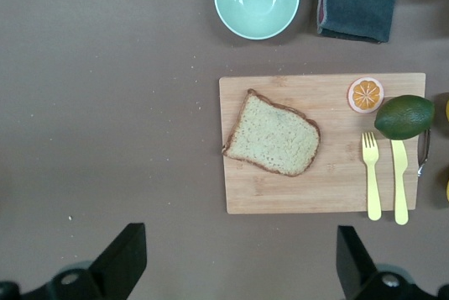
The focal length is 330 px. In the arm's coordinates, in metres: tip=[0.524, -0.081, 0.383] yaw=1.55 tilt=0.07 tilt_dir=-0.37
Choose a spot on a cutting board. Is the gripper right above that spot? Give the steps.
Cutting board: pixel (331, 186)
Going straight down, the gripper lands at: (262, 109)
Gap right in the picture ~ 0.118 m
Gap up in the picture ~ -0.138 m
Picture right, in the arm's axes = (cos(yaw), sin(yaw)) = (cos(1.55), sin(1.55)) = (0.021, 1.000)
Picture up, in the arm's axes = (-sin(yaw), cos(yaw)) = (-1.000, 0.021)
Move = gap right * picture right + gap up * picture up = 0.118 * (0.021, 1.000) + (-0.138) * (-1.000, 0.021) = (0.140, 0.115) m
Target = tip + move = (0.524, -0.081) + (0.140, 0.115) = (0.664, 0.034) m
Length of the move = sqrt(0.140**2 + 0.115**2) = 0.181 m
Lined up (within 0.02 m)? 0.181 >= 0.02, so no
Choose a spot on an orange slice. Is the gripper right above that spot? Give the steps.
Orange slice: pixel (365, 92)
Going straight down, the gripper lands at: (262, 109)
Gap right in the picture ~ 0.164 m
Gap up in the picture ~ 0.026 m
Picture right, in the arm's axes = (cos(yaw), sin(yaw)) = (cos(1.55), sin(1.55)) = (0.021, 1.000)
Picture up, in the arm's axes = (-sin(yaw), cos(yaw)) = (-1.000, 0.021)
Move = gap right * picture right + gap up * picture up = 0.164 * (0.021, 1.000) + 0.026 * (-1.000, 0.021) = (-0.023, 0.165) m
Target = tip + move = (0.524, -0.081) + (-0.023, 0.165) = (0.501, 0.084) m
Length of the move = sqrt((-0.023)**2 + 0.165**2) = 0.167 m
Lined up (within 0.02 m)? 0.167 >= 0.02, so no
